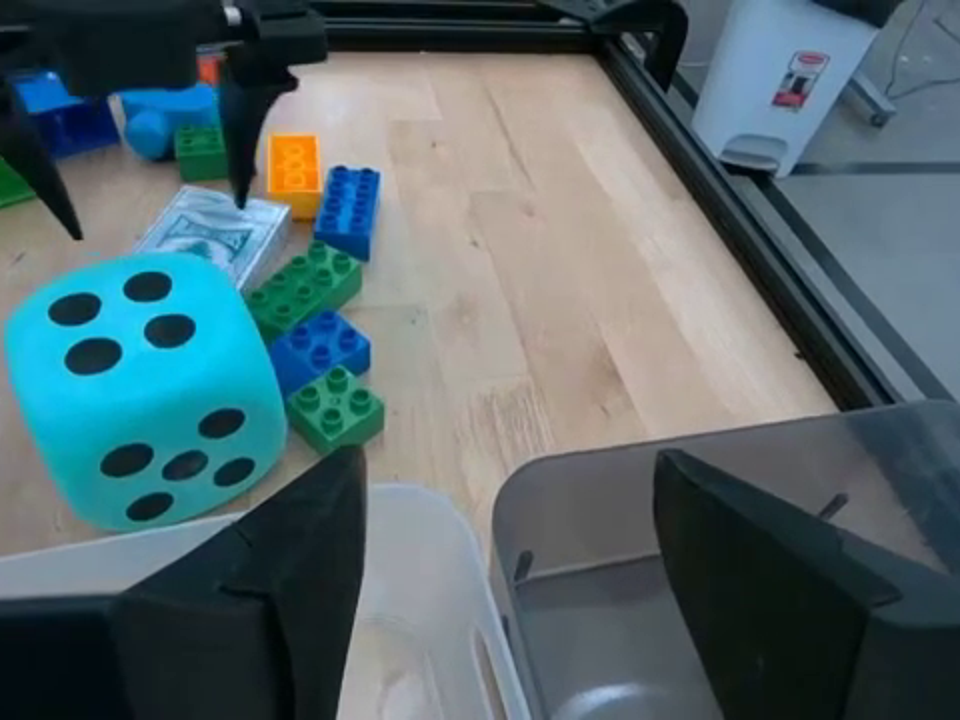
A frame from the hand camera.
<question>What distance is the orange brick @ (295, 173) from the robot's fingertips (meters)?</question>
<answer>About 0.336 meters</answer>
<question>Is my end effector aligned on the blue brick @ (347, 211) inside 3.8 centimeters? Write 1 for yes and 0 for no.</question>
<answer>0</answer>
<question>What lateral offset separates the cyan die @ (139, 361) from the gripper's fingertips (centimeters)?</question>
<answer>Left 11.6 centimeters</answer>
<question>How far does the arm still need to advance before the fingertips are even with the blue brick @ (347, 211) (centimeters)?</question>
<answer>About 28.6 centimeters</answer>
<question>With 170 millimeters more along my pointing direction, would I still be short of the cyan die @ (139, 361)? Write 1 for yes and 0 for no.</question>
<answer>0</answer>
